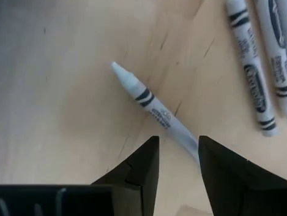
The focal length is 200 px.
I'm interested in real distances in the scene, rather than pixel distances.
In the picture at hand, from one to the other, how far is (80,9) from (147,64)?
0.040 meters

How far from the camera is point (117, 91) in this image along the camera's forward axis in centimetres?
10.5

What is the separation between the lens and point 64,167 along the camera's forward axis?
0.117m

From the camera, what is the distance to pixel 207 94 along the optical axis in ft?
0.349

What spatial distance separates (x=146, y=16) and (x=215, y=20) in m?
0.034

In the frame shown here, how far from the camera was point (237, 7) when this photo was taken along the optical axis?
0.293 ft

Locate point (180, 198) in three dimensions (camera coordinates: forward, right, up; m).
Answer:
(0.125, 0.024, -0.058)

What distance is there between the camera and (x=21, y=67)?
4.01 inches

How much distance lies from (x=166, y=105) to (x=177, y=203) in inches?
2.64

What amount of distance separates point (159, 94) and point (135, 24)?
3.6 centimetres

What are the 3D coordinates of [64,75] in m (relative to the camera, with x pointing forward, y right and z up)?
(0.103, -0.039, 0.016)

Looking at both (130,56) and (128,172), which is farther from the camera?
(130,56)

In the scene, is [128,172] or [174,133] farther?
[174,133]

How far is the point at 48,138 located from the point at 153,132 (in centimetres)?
5.7

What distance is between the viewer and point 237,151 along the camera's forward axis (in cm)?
11.7

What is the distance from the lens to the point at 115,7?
94mm

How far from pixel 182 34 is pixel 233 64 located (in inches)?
1.26

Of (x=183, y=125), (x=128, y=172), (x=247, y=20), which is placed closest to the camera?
(x=128, y=172)

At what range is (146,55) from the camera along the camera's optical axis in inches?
3.95

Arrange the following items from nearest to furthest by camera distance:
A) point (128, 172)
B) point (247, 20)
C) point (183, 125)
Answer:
point (128, 172) < point (247, 20) < point (183, 125)

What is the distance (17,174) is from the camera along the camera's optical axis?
0.388 feet

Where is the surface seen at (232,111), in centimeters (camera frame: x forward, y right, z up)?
(10.9, 5.1, -0.2)
